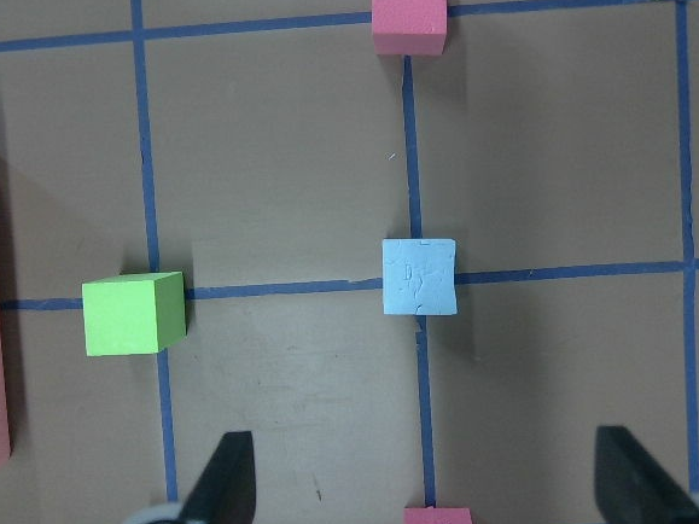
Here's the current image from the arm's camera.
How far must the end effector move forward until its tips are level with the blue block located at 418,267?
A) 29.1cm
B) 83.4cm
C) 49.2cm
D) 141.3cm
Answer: A) 29.1cm
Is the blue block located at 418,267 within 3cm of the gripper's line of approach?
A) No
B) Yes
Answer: B) Yes
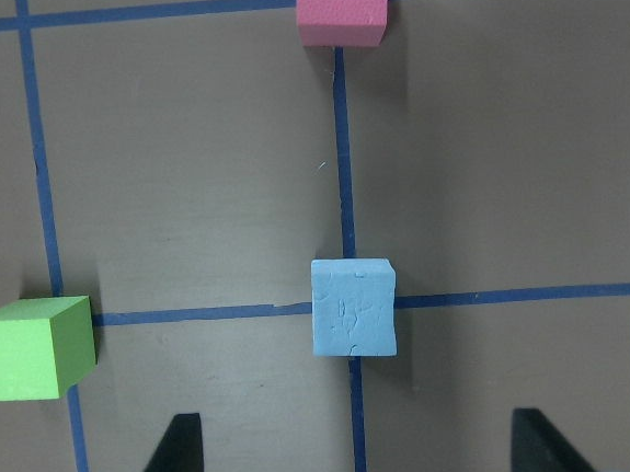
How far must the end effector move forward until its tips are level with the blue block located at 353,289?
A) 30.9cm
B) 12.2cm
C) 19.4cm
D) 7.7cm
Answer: C) 19.4cm
